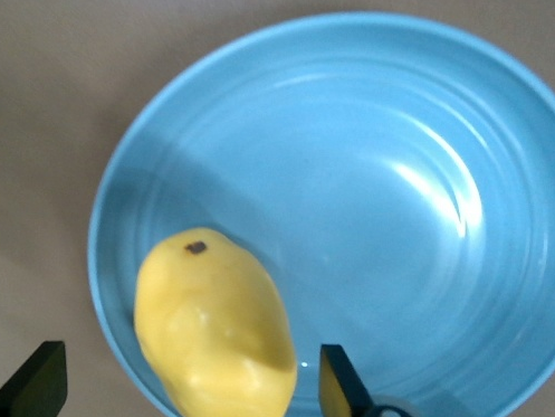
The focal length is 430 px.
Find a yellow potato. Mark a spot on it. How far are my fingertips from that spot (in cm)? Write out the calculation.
Where the fingertips would meet: at (196, 353), depth ≈ 16.4 cm
Yellow potato: at (217, 334), depth ≈ 14.1 cm
Forward = object depth - fingertip depth = 14.1 - 16.4 = -2.3 cm
Right of the fingertips ≈ 0.8 cm
Down from the fingertips ≈ -1.5 cm
Total distance = √(forward² + right² + down²) = √((-2.3)² + 0.8² + (-1.5)²) = 2.9 cm
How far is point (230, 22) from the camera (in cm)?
16.8
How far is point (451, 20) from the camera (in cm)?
16.3
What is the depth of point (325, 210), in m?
0.18
